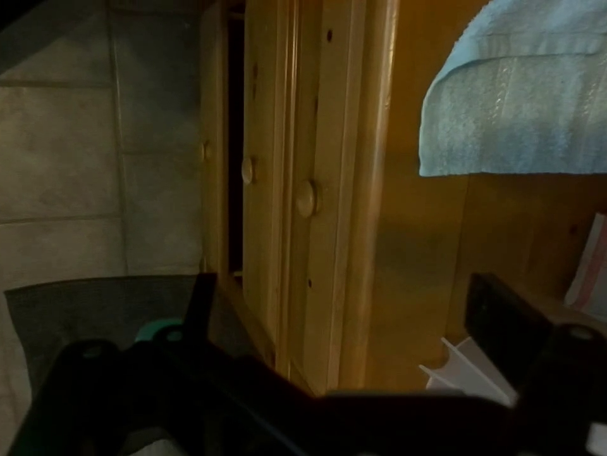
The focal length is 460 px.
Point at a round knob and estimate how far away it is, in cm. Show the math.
Pixel: (306, 190)
Edge pixels: (306, 180), (306, 217)
Span in the image = 217 - 180 = 37 px
Actual span ≈ 4.3 cm
Distance = focal length * actual span / span in the image = 460 * 4.3 / 37 = 53.5 cm
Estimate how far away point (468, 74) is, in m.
0.341
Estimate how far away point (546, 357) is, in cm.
9.9
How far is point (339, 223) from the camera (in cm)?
47.5
